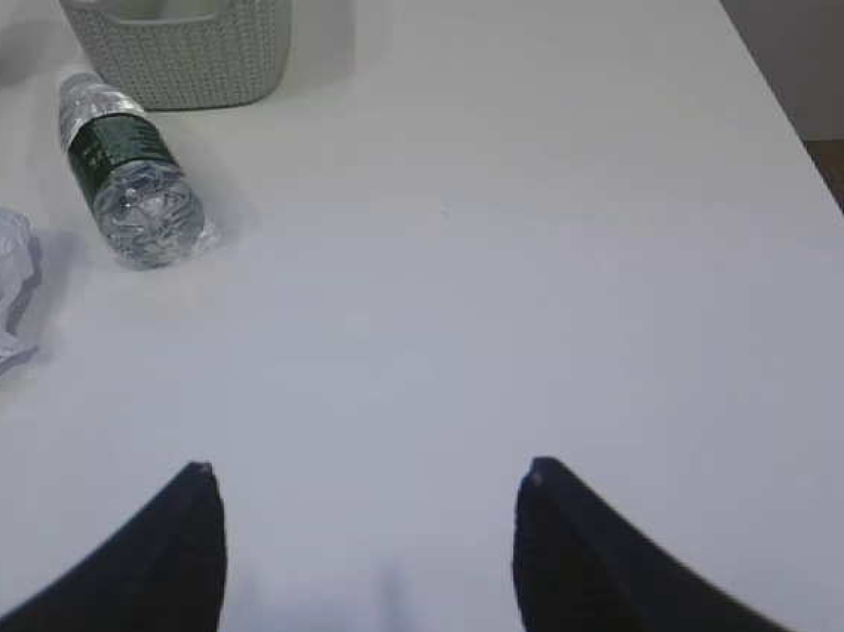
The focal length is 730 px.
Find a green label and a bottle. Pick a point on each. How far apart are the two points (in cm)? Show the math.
Green label: pixel (113, 140), depth ≈ 42.8 cm
Bottle: pixel (147, 208), depth ≈ 41.0 cm
Gap in the image plane ≈ 5.0 cm
Depth gap = 42.8 - 41.0 = 1.8 cm
Total distance = √(gap in the image plane² + depth gap²) = √(5.0² + 1.8²) = 5.3 cm
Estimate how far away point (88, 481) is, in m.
0.361
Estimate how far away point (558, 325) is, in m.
0.408
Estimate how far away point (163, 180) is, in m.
0.415
